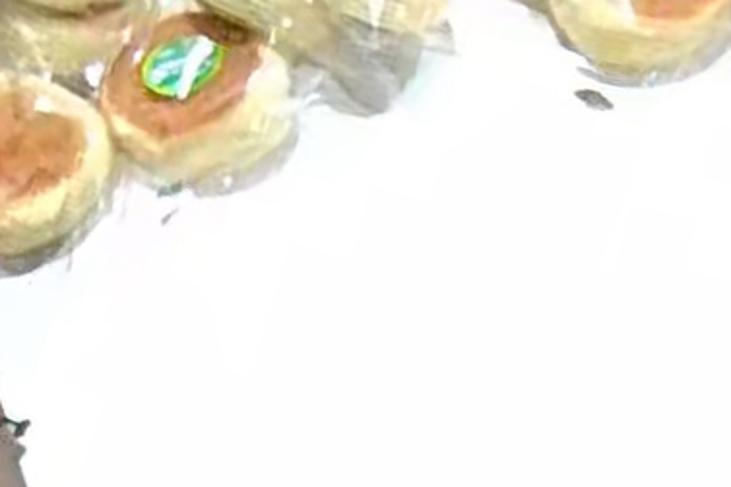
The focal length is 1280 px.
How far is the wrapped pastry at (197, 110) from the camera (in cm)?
60.6
